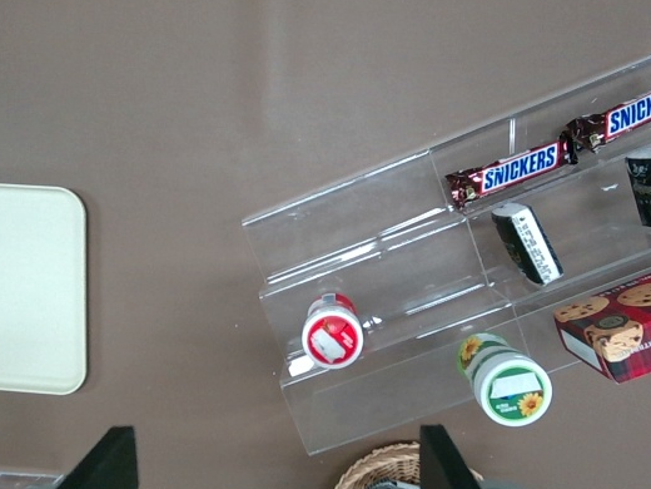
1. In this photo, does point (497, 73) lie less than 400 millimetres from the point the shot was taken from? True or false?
False
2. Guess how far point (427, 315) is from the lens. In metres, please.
0.565 metres
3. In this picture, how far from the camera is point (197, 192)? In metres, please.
0.566 metres
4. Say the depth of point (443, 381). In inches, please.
19.6 inches
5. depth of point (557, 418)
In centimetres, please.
57.5 centimetres
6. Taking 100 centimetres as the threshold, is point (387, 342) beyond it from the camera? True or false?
False
